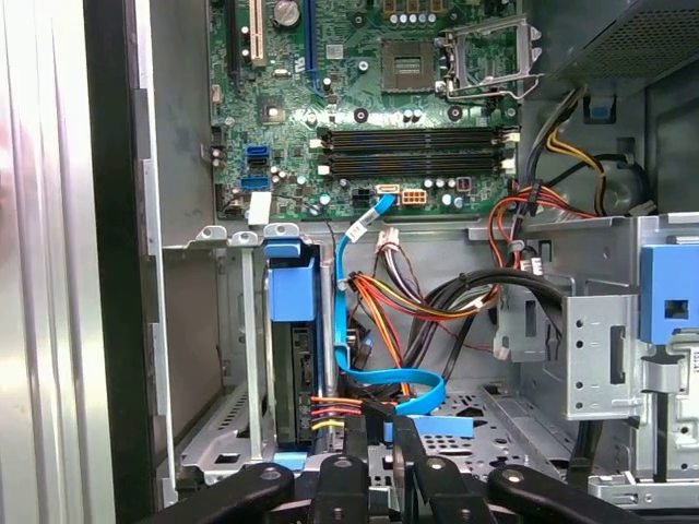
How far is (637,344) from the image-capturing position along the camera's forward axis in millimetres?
209

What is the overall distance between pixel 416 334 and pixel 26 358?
0.35 m

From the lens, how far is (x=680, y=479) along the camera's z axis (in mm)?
214

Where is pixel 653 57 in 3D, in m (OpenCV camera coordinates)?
(0.199, -0.138, 0.279)

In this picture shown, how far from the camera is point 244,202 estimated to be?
353 mm

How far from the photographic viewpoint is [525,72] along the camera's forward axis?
1.059ft

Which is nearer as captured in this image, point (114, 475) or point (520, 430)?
point (114, 475)

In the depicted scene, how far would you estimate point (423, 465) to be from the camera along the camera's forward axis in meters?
0.11

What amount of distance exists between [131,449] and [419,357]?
18.8 cm

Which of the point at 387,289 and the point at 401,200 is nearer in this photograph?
the point at 387,289

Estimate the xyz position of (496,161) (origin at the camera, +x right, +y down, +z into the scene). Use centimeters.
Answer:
(11.7, -8.5, 34.3)

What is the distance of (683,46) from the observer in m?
0.27

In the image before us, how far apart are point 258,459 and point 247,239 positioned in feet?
0.37

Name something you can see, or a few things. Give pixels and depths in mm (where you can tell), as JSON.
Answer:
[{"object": "disk", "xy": [293, 349], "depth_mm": 220}, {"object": "blue flat cable", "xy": [429, 399]}]

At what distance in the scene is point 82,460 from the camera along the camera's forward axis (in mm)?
388

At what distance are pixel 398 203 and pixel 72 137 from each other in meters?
0.29

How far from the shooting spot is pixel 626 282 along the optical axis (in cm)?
21.5

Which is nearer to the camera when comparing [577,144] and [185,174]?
[185,174]
